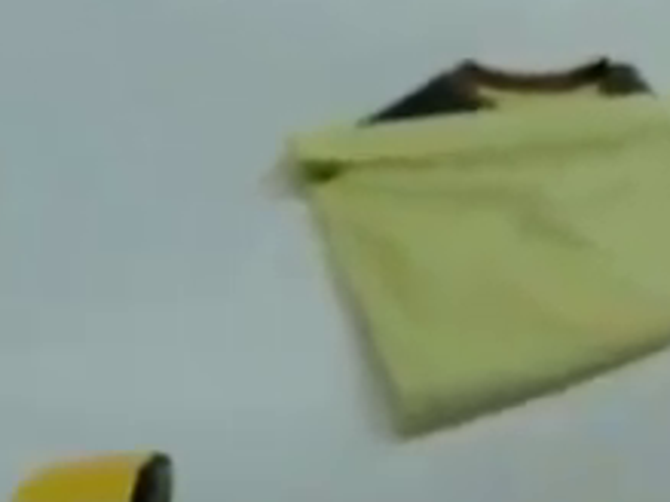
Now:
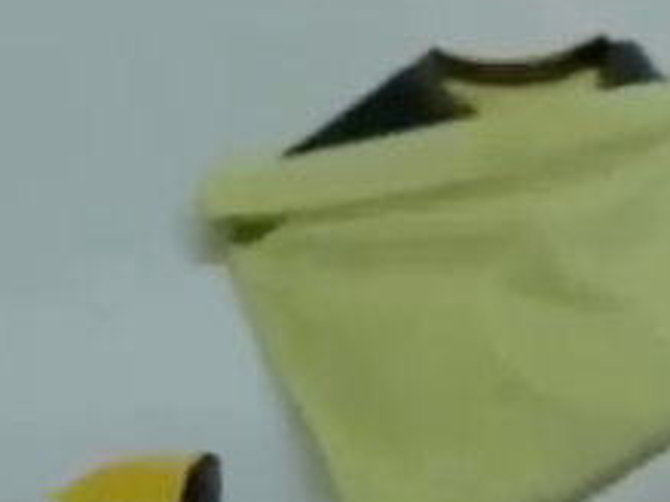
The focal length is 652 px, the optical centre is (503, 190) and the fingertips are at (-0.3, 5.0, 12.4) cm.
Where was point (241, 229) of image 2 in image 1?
[318, 172]
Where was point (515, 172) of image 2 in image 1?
[528, 150]
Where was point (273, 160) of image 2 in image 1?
[350, 127]
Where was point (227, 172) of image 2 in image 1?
[312, 132]
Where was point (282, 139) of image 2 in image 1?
[354, 114]
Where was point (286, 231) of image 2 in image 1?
[350, 176]
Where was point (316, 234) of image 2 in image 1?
[373, 181]
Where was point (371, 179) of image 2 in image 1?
[419, 144]
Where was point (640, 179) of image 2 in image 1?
[632, 163]
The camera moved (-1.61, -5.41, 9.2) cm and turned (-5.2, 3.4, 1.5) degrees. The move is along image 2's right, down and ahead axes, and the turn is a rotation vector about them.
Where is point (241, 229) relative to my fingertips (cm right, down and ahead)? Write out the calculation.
In image 1: (318, 172)
Lens distortion: large, but it mostly cancels out here
Without the rotation = (318, 172) rotated by (5.2, -3.4, -1.5) degrees = (273, 117)
Shift in y = 117 - 229 = -112 px
Pixels from centre = 117 - 190 = -73 px
Depth = (focal length × move down - pixels from centre × move ahead) / shift = (652 × (-5.41) - (-73) × 9.2) / (-112) = (-3527.32 - (-671.6)) / (-112) = -2855.72 / (-112) = 25.5 cm
Right of the camera ≈ -10.9 cm
Down from the camera ≈ 1.6 cm
From the fingertips = (right, down, depth) - fingertips = (-10.9, 1.6, 25.5) - (-0.3, 5.0, 12.4) = (-10.6, -3.4, 13.1) cm
If I closed now, would that point be between the fingertips? no
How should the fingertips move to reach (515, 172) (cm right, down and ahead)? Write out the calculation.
In image 1: (528, 150)
Lens distortion: small
Without the rotation = (528, 150) rotated by (5.2, -3.4, -1.5) degrees = (487, 90)
Shift in y = 90 - 172 = -82 px
Pixels from centre = 90 - 190 = -100 px
Depth = (focal length × move down - pixels from centre × move ahead) / shift = (652 × (-5.41) - (-100) × 9.2) / (-82) = (-3527.32 - (-920)) / (-82) = -2607.32 / (-82) = 31.8 cm
Right of the camera = (x - centre x) × depth / focal length = (515 - 503) × 31.8 / 652 = 0.6 cm
Down from the camera = (y - centre y) × depth / focal length = (172 - 190) × 31.8 / 652 = -0.9 cm
From the fingertips = (right, down, depth) - fingertips = (0.6, -0.9, 31.8) - (-0.3, 5.0, 12.4) = (0.9, -5.9, 19.4) cm
If I closed now, would that point be between the fingertips? no
